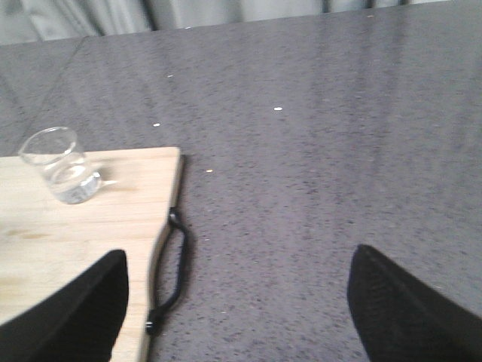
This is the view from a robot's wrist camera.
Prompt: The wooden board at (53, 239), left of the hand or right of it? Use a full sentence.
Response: Relative to the end effector, the wooden board falls on the left.

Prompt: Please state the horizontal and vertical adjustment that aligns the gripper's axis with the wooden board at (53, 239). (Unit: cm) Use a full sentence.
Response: In the gripper frame, pointing the fingers straight at the wooden board at (53, 239) calls for a shift of 17.1 cm left and 10.4 cm down.

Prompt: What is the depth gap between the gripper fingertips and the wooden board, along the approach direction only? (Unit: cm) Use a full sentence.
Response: In the pointing direction, the distance still to close between the jaws and the wooden board is 19.9 cm.

